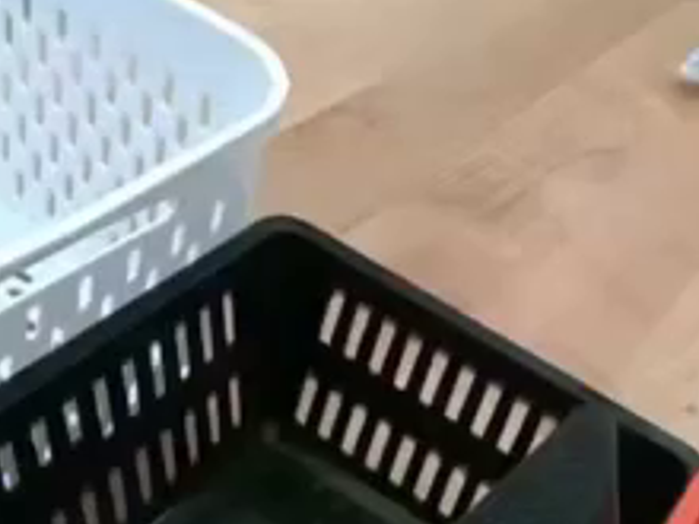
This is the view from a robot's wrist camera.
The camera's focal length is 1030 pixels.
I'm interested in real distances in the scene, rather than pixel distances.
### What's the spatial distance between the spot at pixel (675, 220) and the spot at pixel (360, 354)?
6.6 inches

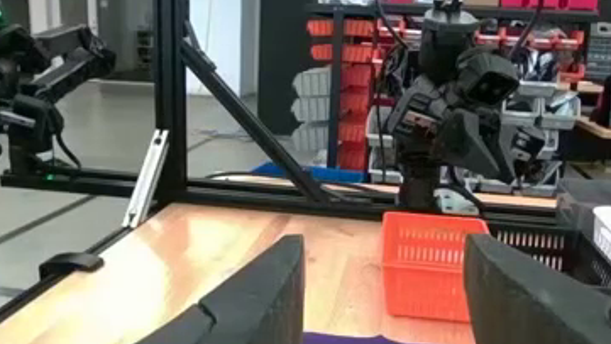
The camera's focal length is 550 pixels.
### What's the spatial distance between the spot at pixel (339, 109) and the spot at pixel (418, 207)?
85.8 inches

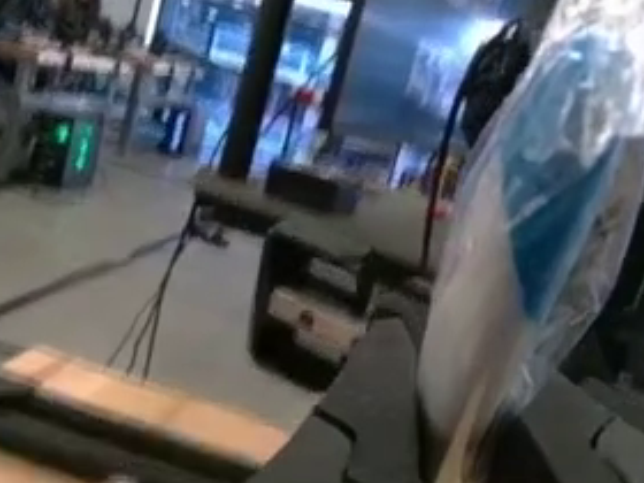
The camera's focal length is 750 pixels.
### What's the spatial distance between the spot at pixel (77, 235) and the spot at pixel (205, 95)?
70.6 inches

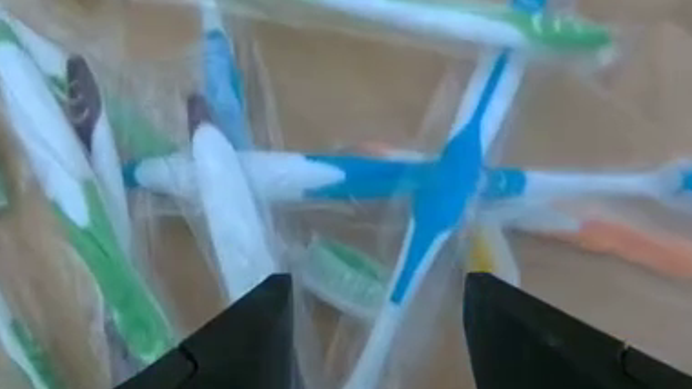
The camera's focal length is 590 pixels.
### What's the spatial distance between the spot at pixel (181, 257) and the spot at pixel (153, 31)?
3.0 inches

